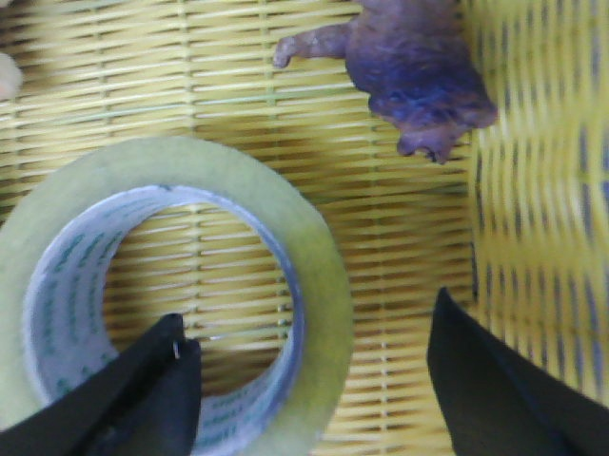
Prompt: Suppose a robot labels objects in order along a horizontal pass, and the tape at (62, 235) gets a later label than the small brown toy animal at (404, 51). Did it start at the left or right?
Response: Right

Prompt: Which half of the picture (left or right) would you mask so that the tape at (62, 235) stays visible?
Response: Right

